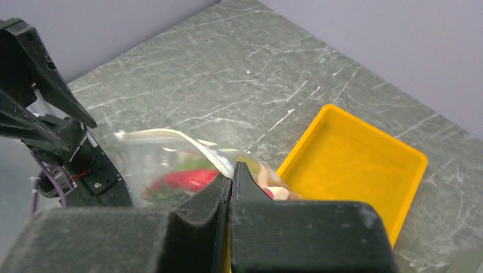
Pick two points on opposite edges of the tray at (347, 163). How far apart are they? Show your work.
Actual span ≈ 24.6 cm
Edge pixels: (299, 140), (411, 201)
Apparent span = sqrt((411 - 299)^2 + (201 - 140)^2) = 128 px
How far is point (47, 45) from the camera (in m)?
0.627
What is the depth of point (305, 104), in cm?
66.5
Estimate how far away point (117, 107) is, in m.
0.658
